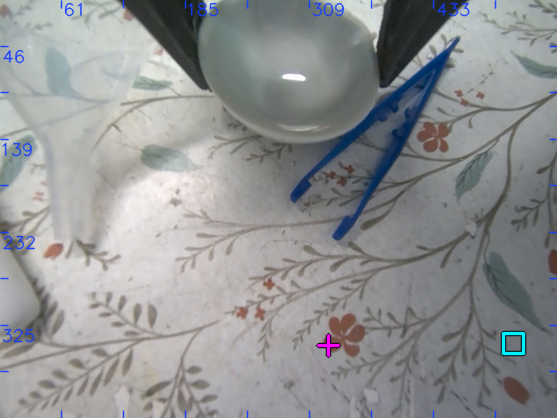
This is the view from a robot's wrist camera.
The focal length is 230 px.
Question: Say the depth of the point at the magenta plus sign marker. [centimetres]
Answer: 8.3 cm

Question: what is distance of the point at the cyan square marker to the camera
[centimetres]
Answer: 8.0 cm

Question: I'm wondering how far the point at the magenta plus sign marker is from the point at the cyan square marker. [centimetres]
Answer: 6.9 cm

